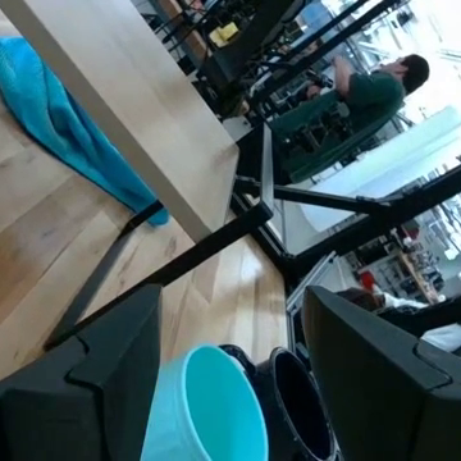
1. What's the distance from my viewpoint to the black mug at 297,405 (mm)?
Approximately 392mm.
2. What's the distance from my viewpoint to the blue cloth at 44,108 (mm)?
Approximately 419mm.
3. Test item: indicate whether the blue cloth at 44,108 is located left or right of the gripper.
From what I can see, left.
4. Relative to where the hand is now, is the black mug at 297,405 left or right?
I'd say right.
5. how far up or down should you move the gripper, in its own frame, to line up on the black mug at 297,405 (mm)?
231mm down relative to the gripper axis.
6. Up-down offset from the TCP line to the blue cloth at 44,108, per the wrist camera (mm)?
Should be 32mm up.
